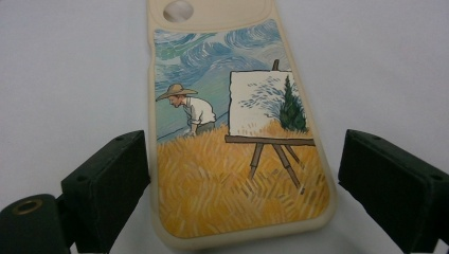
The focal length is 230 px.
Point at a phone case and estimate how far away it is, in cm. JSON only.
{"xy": [244, 186], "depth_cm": 8.7}
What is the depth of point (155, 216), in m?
0.084
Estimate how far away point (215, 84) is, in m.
0.109
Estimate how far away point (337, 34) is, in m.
0.152
